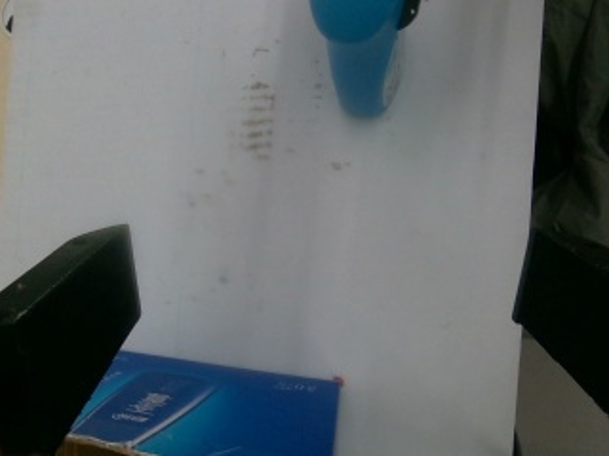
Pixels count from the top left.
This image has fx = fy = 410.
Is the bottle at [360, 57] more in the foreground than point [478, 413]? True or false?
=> true
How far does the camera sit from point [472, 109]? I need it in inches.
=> 14.0 inches
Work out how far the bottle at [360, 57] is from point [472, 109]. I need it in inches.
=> 6.2 inches
